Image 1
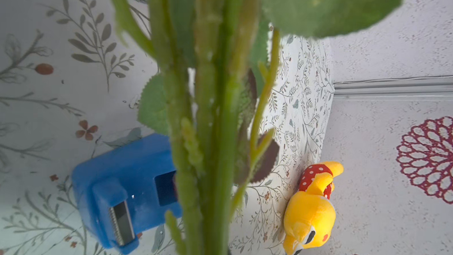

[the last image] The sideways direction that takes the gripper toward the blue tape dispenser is left.
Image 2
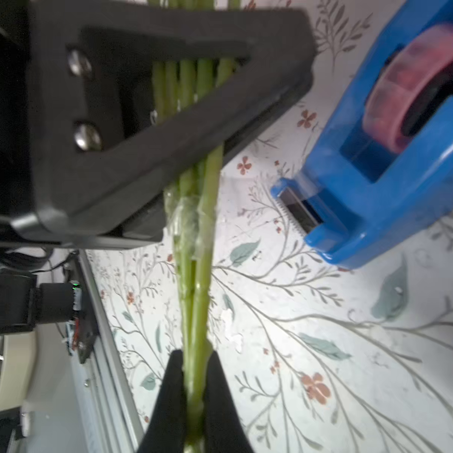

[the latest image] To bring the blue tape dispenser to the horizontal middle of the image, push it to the left.
